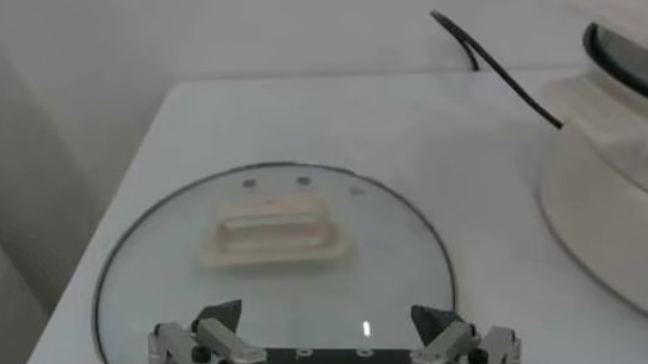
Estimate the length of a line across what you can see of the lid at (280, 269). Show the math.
Real size ≈ 28.4 cm
Edges: (94, 317), (433, 230)
Apparent size = √((433 − 94)² + (317 − 230)²) = 350 px
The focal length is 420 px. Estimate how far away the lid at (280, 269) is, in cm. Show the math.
Distance = focal length × real size / apparent size = 420 × 28.4 / 350 = 34.1 cm
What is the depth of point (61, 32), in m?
0.568
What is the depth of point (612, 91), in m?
0.274
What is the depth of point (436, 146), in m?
0.482
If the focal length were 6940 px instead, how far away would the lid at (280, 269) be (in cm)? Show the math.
Distance = focal length × real size / apparent size = 6940 × 28.4 / 350 = 563.1 cm
